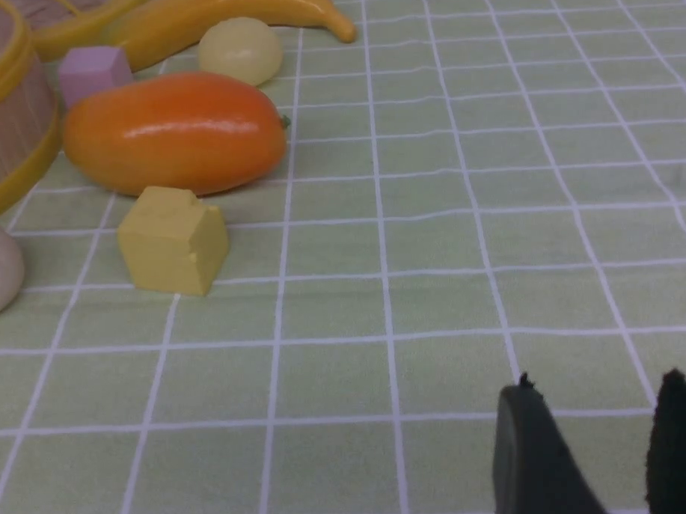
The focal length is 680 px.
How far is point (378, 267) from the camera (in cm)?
32.4
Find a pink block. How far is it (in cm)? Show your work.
Pixel: (94, 71)
Endpoints: (59, 82), (125, 56)
Span in pixels = √((125 − 59)² + (82 − 56)²) = 71 px
True span ≈ 4.3 cm
Depth = focal length × true span / span in pixels = 680 × 4.3 / 71 = 41.2 cm
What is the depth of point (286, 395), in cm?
27.6
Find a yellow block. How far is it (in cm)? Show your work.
Pixel: (170, 232)
Endpoints: (117, 234), (228, 246)
Span in pixels = √((228 − 117)² + (246 − 234)²) = 112 px
True span ≈ 5.3 cm
Depth = focal length × true span / span in pixels = 680 × 5.3 / 112 = 32.2 cm
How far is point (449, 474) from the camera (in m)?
0.247
